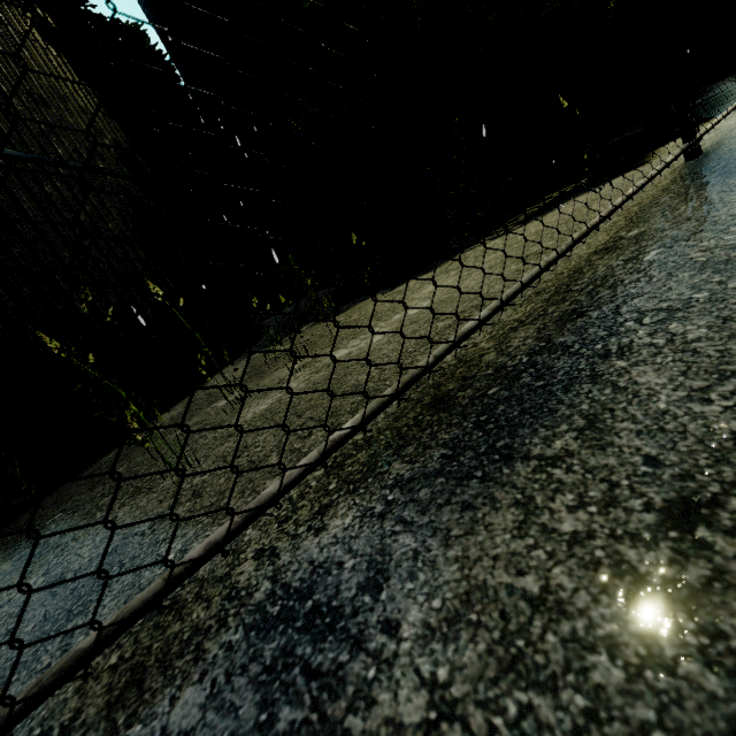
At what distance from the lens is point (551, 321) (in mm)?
1249

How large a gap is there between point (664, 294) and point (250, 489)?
1394mm

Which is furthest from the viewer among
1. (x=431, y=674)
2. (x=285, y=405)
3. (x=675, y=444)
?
(x=285, y=405)

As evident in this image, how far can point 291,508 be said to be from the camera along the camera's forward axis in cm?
99

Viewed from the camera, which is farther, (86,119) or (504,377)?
(86,119)

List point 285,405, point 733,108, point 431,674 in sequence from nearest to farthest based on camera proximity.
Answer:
point 431,674
point 285,405
point 733,108

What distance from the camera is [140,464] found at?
2375 millimetres

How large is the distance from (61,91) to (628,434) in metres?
6.97

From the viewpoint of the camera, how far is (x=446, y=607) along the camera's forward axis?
0.55 m

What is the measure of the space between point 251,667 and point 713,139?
4.09m

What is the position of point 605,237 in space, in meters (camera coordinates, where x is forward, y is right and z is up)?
(1.83, 1.18, 0.65)

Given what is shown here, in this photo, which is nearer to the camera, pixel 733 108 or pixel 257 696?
pixel 257 696

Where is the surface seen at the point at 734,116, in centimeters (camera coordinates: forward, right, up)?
(319, 317, 218)

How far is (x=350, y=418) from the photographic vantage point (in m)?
1.35

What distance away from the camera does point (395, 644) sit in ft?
1.75

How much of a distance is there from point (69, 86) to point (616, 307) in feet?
23.2

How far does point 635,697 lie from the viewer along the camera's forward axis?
1.27 feet

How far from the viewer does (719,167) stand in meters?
1.96

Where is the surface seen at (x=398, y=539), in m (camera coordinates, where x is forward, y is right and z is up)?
(0.70, 0.06, -0.33)

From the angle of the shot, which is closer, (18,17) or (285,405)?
(285,405)

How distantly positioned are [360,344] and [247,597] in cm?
173

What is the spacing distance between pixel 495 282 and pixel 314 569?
6.00ft

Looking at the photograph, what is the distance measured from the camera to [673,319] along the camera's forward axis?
3.06ft
